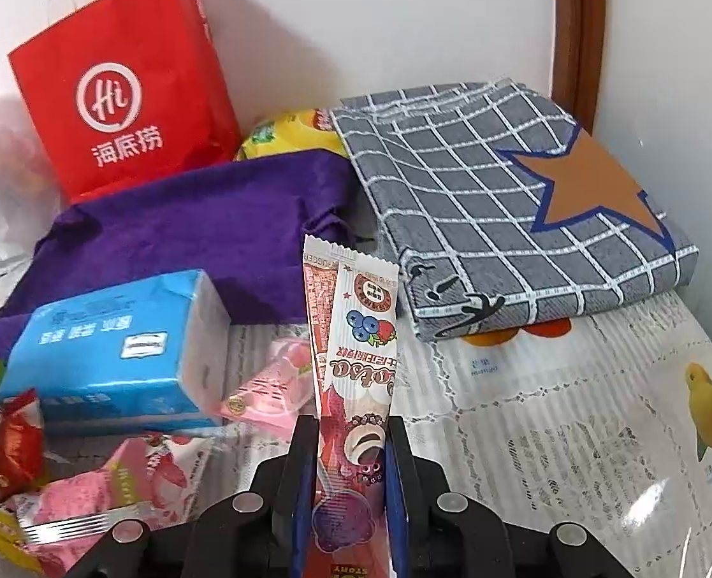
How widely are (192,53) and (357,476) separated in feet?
1.28

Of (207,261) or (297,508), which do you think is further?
(207,261)

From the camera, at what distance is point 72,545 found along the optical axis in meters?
0.11

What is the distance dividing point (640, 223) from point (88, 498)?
0.40 meters

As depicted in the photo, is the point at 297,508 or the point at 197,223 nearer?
the point at 297,508

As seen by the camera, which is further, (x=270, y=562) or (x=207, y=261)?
(x=207, y=261)

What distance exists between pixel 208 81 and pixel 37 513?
16.03 inches

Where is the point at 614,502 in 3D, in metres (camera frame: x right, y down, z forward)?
(0.134, 0.105, 0.147)

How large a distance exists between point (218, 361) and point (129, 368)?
6.2 centimetres

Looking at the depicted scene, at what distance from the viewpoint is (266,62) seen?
43.2 centimetres

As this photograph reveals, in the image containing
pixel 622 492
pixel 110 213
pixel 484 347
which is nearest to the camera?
pixel 622 492

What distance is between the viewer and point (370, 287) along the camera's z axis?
0.425ft

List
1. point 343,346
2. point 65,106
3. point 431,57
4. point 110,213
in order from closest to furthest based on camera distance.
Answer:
point 343,346 → point 65,106 → point 110,213 → point 431,57

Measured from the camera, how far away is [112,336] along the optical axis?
0.621 feet

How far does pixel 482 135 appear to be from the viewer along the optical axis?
0.38 meters

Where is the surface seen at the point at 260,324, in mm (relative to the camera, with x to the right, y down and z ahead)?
(-66, 24, 266)

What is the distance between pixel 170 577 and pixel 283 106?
20.45 inches

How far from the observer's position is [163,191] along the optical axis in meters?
0.40

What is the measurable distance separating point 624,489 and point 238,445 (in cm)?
21.4

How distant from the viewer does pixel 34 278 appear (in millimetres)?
311

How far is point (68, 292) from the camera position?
32.1 cm

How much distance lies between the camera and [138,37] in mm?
288

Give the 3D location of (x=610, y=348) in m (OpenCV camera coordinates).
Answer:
(0.169, 0.035, 0.219)
